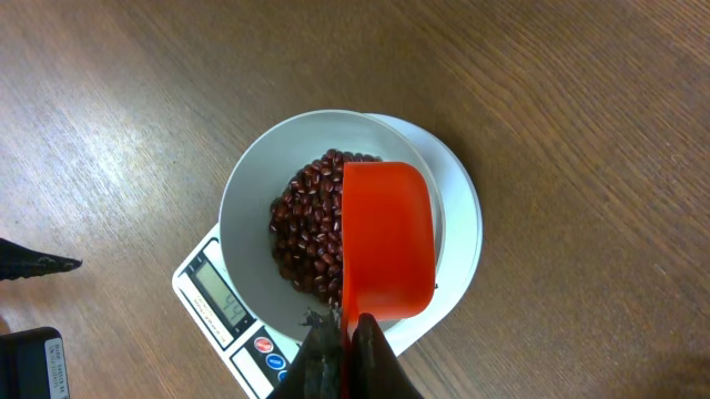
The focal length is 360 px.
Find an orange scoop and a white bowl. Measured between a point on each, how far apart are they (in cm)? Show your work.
Orange scoop: at (388, 228), depth: about 10.8 cm
White bowl: at (318, 131), depth: about 20.4 cm
Difference in the image plane: about 5.6 cm
Depth difference = 20.4 - 10.8 = 9.6 cm
Straight-line distance = sqrt(difference in the image plane^2 + depth difference^2) = sqrt(5.6^2 + 9.6^2) = 11.1 cm
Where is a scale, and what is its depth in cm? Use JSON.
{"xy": [257, 353], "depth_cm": 26.0}
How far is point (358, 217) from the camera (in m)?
0.109
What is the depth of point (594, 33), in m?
0.236
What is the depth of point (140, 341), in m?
0.306
